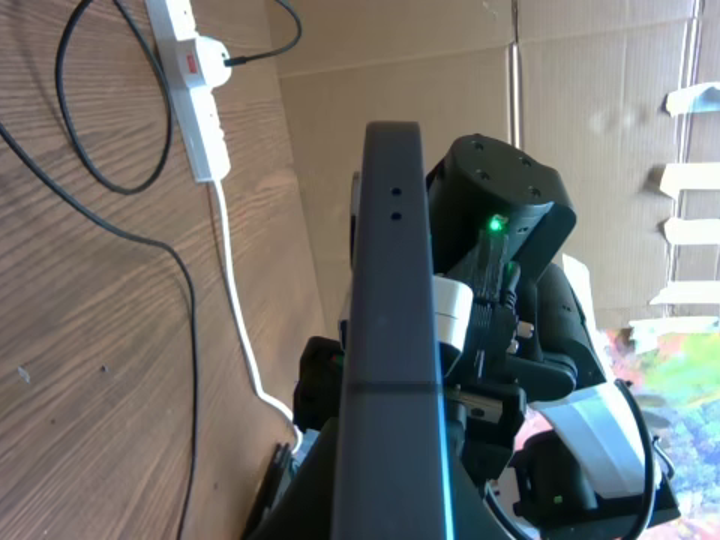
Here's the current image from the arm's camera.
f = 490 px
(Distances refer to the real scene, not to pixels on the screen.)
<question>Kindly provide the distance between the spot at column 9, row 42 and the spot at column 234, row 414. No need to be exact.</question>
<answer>It comes to 44 cm.</answer>
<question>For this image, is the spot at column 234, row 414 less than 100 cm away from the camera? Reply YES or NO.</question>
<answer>YES</answer>
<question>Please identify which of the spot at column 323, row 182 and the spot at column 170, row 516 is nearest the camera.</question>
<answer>I'd say the spot at column 170, row 516.</answer>
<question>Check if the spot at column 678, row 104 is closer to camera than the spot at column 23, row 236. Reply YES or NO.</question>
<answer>NO</answer>
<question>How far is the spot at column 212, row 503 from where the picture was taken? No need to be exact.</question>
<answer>Around 53 cm.</answer>
